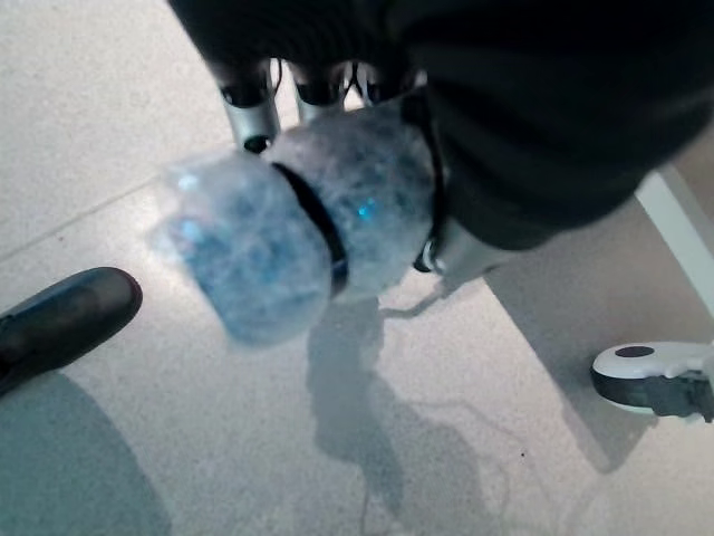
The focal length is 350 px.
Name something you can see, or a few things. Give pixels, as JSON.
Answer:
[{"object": "white bed caster", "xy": [653, 374]}]

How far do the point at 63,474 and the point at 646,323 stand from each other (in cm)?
77.1

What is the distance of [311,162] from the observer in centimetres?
8.8

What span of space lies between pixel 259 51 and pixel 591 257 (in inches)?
22.90

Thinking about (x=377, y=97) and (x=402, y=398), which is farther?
(x=402, y=398)

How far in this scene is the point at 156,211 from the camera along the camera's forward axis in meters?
0.406

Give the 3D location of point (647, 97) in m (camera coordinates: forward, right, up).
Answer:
(0.060, 0.049, 0.033)

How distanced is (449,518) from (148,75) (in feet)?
2.136

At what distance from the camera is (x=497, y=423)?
1.491 feet

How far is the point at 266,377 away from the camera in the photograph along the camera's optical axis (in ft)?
1.314

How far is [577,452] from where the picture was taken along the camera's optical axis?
47.6 cm

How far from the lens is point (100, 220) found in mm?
390

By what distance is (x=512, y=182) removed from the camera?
74 millimetres

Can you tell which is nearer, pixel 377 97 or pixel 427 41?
pixel 427 41

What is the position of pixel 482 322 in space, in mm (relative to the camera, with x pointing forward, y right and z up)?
(472, 160, -49)

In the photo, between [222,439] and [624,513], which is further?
[624,513]

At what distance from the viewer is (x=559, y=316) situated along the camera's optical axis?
1.646 ft

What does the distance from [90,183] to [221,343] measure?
9.12 inches
